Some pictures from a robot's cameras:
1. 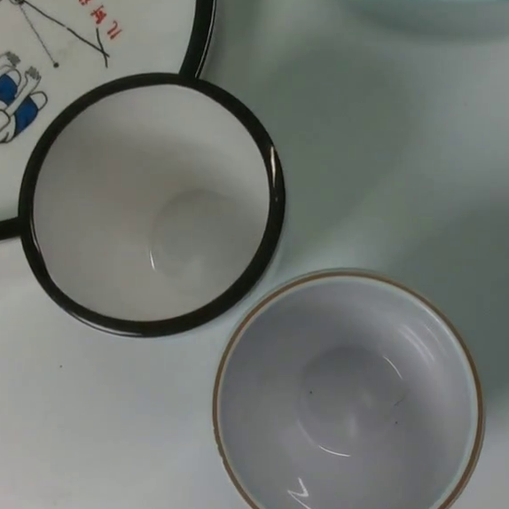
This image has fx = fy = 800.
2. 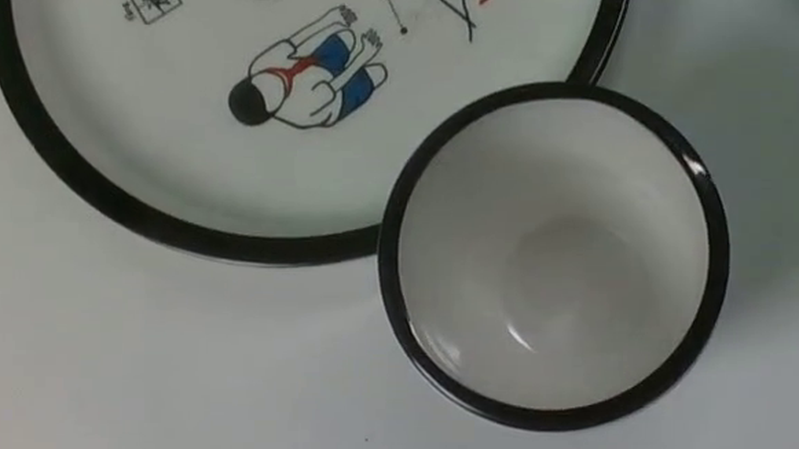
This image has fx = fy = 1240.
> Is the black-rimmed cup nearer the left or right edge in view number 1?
left
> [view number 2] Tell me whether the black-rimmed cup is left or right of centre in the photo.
right
